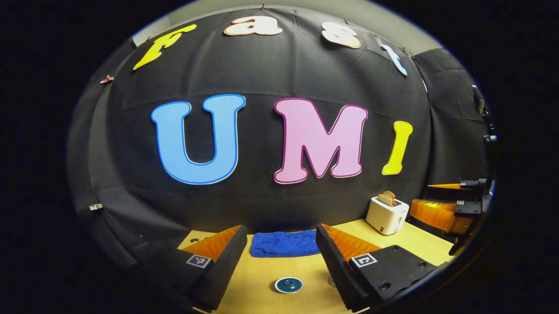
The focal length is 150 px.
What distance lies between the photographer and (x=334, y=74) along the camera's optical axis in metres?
0.450

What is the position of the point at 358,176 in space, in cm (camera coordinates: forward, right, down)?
(52.7, 32.8, 8.8)

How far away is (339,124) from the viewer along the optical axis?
0.469 m

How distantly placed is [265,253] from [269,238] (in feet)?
0.308

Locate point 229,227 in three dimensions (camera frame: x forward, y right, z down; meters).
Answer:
(0.561, -0.230, 0.368)

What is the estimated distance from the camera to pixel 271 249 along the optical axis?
46.1 centimetres

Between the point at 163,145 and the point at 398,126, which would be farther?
the point at 398,126

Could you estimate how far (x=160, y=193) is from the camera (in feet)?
1.386

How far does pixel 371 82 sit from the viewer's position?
452 millimetres

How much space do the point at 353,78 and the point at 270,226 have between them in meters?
0.806

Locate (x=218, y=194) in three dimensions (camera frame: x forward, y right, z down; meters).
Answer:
(0.479, -0.226, 0.157)

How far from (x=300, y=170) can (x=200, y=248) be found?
0.434m

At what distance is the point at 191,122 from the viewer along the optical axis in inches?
15.70

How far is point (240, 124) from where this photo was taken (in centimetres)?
43.4

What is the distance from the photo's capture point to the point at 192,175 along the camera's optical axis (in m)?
0.424

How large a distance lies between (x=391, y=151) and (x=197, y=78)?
849mm

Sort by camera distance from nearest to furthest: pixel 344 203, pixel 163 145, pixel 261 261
pixel 163 145 → pixel 261 261 → pixel 344 203

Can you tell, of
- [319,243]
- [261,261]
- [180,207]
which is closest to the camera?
[319,243]

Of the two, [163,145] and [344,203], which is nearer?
[163,145]

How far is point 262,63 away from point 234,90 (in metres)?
0.159

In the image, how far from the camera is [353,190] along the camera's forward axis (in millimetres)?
546

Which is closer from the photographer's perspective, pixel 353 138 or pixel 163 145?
pixel 163 145

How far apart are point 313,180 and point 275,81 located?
424 mm
